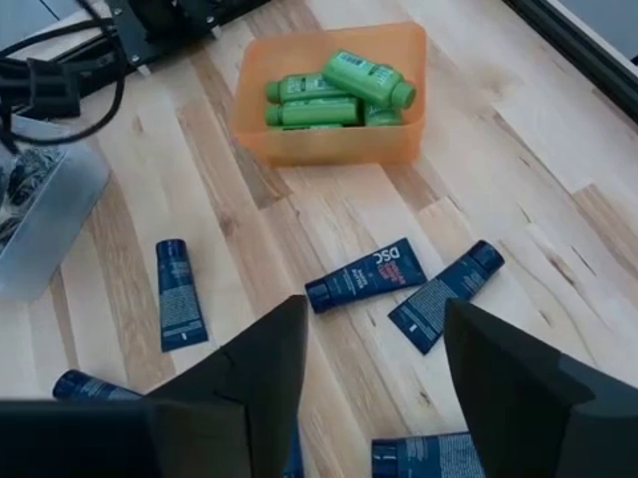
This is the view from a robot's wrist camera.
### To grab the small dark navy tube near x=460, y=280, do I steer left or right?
right

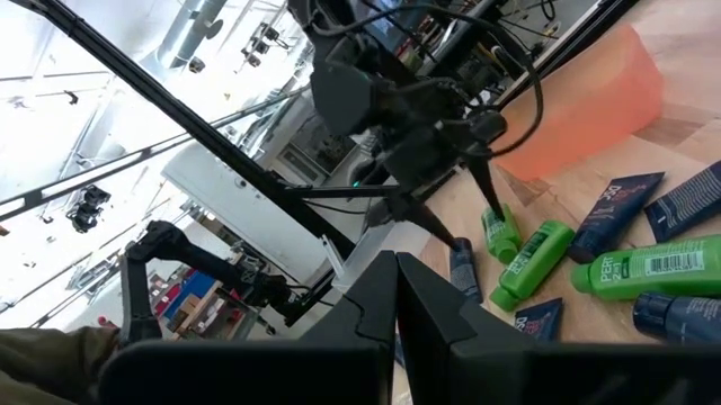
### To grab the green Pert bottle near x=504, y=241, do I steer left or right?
right

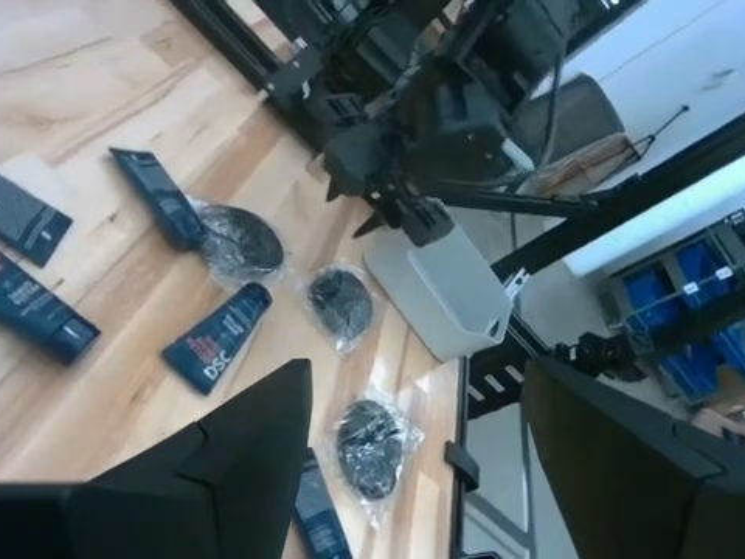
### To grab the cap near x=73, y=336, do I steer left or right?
left

